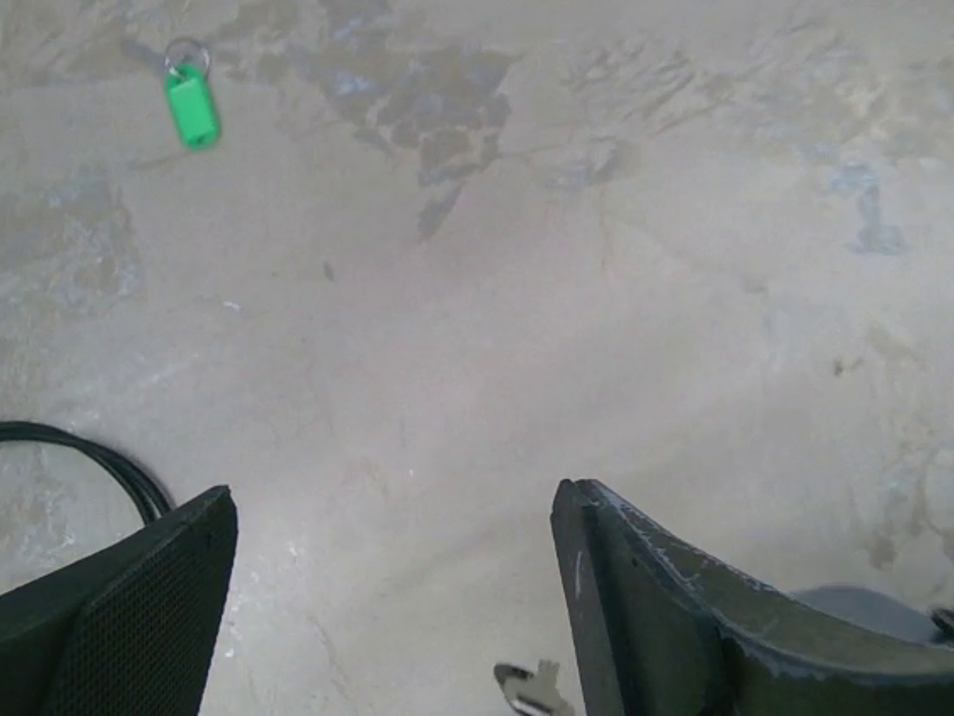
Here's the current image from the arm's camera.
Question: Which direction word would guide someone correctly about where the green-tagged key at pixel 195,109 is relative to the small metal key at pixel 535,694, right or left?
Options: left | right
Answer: left

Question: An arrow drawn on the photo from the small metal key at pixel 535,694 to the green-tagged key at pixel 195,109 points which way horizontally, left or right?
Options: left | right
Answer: left

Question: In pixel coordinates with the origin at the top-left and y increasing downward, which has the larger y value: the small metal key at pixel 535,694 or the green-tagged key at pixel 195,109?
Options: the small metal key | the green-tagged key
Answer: the small metal key

